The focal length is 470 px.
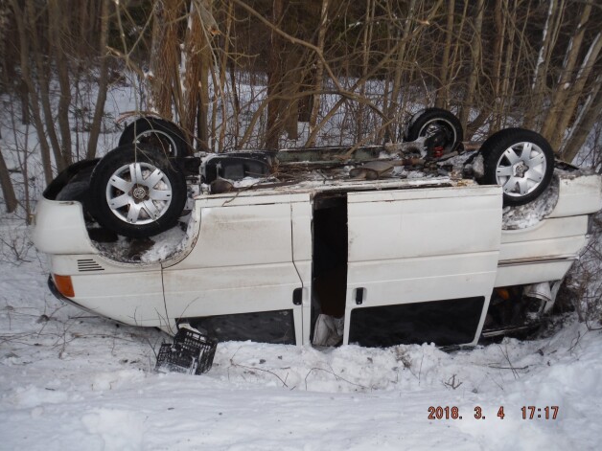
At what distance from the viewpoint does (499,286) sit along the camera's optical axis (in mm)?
4336

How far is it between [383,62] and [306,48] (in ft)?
6.18

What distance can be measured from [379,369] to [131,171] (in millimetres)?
2554

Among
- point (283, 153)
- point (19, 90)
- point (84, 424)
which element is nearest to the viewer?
point (84, 424)

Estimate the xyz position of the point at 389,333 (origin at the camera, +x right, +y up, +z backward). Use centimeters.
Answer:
(77, -95, -414)

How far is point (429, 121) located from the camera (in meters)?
5.33

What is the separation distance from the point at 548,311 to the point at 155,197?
387 centimetres

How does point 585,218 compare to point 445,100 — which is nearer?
point 585,218

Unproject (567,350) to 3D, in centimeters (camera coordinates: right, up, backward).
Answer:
(232, -109, -415)

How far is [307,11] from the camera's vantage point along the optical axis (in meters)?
10.5

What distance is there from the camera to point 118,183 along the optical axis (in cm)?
348

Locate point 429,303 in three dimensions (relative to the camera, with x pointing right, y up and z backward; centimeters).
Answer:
(110, -67, -407)

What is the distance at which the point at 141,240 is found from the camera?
386 cm

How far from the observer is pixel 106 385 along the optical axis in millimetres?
3375

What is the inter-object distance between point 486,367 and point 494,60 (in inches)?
242

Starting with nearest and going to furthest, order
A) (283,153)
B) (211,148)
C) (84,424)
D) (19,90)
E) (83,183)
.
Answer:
1. (84,424)
2. (83,183)
3. (283,153)
4. (211,148)
5. (19,90)

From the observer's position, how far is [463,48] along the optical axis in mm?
9693

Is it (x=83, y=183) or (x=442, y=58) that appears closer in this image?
(x=83, y=183)

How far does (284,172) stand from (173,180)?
118 cm

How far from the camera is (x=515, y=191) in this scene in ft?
13.8

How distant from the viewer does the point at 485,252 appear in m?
3.97

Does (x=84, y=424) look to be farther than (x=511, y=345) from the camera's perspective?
No

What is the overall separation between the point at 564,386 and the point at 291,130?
7.19 m
